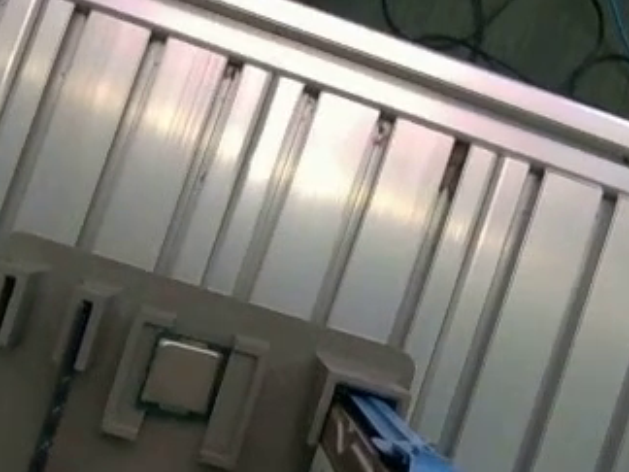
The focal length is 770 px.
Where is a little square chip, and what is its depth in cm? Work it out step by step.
Location: (181, 373)
Endpoints: (171, 413), (192, 344)
Apparent span = sqrt((192 - 171)**2 + (413 - 344)**2) = 72 px
Physical span ~ 3.3 cm
Depth = focal length * physical span / apparent span = 770 * 3.3 / 72 = 35.3 cm
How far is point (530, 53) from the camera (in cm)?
124.1
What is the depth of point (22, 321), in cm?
35.4
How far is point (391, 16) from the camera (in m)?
1.230
